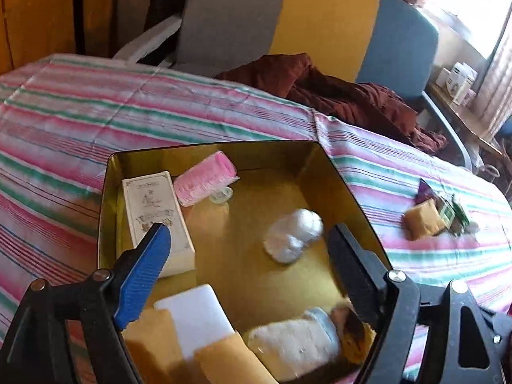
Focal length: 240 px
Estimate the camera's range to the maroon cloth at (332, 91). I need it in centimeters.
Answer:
59.5 cm
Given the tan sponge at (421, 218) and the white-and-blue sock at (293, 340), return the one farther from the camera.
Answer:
The tan sponge
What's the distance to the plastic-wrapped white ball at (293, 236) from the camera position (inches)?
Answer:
9.6 in
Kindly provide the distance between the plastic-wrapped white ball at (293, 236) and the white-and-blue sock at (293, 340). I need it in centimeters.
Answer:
11.3 cm
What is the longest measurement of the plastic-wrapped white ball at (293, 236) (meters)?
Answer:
0.068 m
